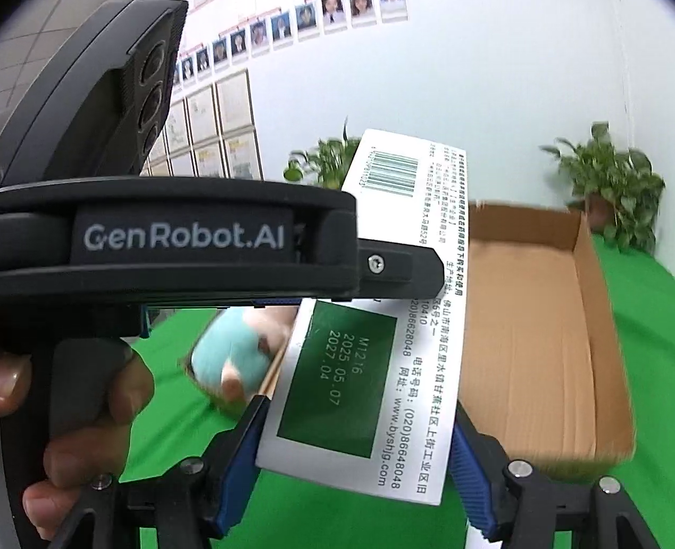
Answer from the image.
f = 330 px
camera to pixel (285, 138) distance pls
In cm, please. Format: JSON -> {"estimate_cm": 128.7}
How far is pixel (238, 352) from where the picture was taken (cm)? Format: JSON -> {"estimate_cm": 28.7}
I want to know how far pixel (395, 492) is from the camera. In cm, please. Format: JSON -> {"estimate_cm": 8.1}
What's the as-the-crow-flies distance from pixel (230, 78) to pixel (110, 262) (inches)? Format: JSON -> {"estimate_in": 60.7}
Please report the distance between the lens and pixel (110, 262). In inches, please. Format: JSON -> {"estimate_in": 2.0}
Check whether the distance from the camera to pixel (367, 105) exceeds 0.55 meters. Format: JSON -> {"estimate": true}
